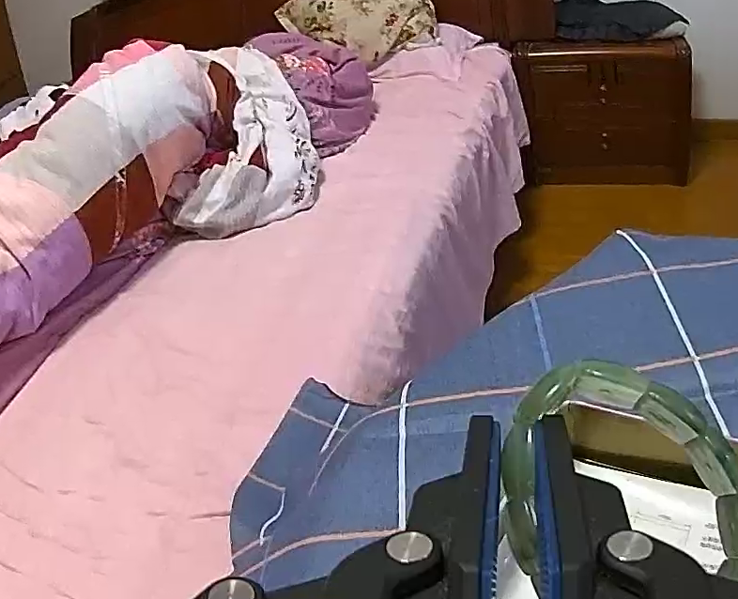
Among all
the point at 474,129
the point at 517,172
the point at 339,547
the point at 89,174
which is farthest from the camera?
the point at 517,172

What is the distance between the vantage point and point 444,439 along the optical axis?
0.319m

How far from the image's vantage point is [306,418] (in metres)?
0.562

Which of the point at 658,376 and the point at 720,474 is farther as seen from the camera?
the point at 658,376

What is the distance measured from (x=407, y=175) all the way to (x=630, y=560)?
0.971 meters

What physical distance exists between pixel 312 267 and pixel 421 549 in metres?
0.743

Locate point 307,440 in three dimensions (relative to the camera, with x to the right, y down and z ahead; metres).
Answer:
(-0.062, 0.133, 0.540)

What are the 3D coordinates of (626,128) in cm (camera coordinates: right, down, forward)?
(76.2, -52.5, 156.8)

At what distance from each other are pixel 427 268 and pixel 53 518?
23.54 inches

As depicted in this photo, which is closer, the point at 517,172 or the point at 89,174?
the point at 89,174

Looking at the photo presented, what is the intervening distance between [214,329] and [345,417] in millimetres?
261

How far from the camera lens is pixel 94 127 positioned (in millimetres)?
810

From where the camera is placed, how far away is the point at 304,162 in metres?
0.994

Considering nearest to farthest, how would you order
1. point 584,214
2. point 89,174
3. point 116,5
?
point 89,174 < point 584,214 < point 116,5

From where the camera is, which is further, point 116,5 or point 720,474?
point 116,5

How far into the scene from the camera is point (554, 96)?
1.592m

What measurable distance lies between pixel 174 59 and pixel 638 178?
139.8 cm

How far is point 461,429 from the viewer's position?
32.2 centimetres

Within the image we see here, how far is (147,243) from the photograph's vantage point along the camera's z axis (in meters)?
0.949

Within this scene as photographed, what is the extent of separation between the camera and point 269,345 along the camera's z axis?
0.690 m

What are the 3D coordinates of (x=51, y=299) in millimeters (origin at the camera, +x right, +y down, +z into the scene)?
(-487, 4, 781)

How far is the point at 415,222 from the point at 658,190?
1.126m

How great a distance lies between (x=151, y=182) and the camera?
0.898 metres
